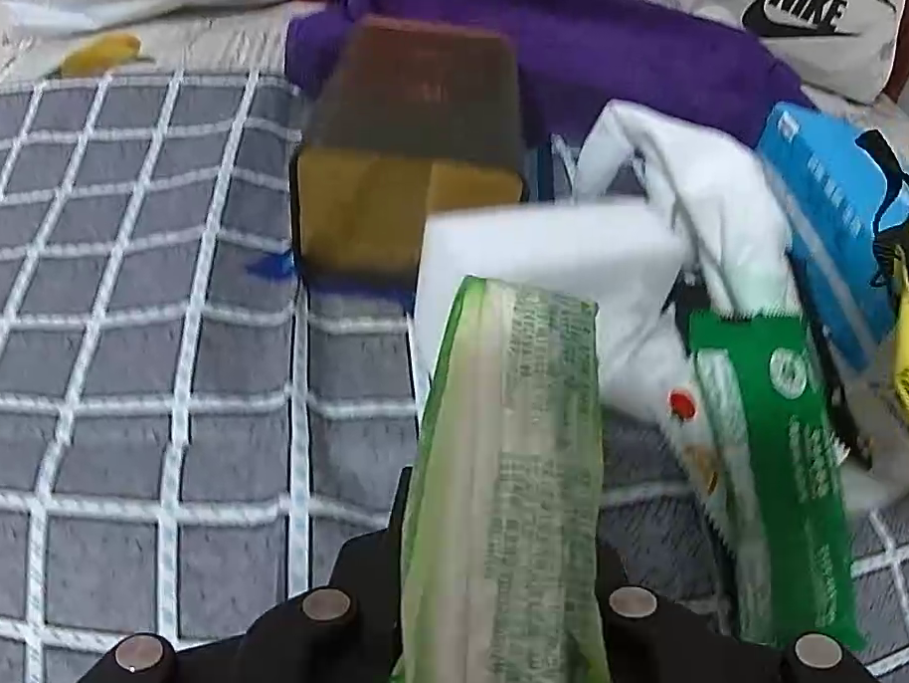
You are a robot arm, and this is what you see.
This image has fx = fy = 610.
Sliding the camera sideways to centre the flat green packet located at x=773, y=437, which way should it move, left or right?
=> Right
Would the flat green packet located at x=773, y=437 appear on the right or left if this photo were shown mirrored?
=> Left
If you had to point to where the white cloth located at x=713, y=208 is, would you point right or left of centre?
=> Right
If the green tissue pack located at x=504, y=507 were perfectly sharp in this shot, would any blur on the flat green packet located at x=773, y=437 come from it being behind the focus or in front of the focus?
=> Behind the focus
